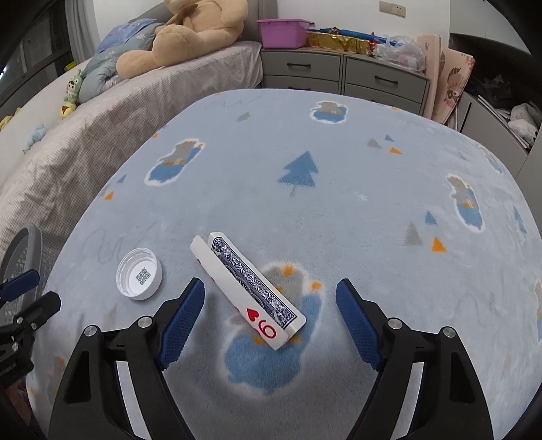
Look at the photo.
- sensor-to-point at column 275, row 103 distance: 0.299 m.
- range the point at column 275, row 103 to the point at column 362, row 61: 0.895 m.
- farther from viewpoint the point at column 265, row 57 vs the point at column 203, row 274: The point at column 265, row 57.
